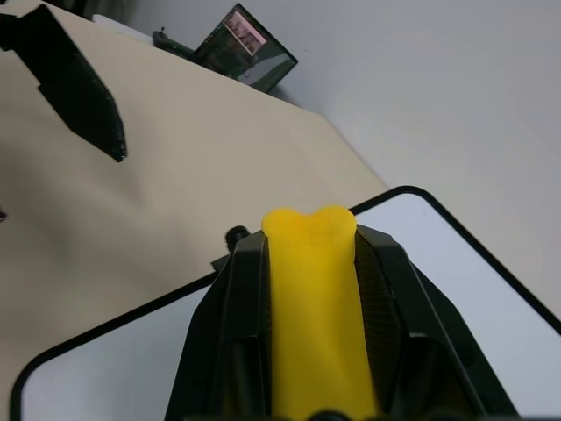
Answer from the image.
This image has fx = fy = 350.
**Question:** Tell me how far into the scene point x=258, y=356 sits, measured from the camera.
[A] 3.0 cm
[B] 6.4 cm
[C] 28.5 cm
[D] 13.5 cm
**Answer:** B

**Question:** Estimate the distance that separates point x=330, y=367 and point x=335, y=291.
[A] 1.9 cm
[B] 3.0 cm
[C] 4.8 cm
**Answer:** A

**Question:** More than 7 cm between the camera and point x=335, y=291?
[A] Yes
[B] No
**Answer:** A

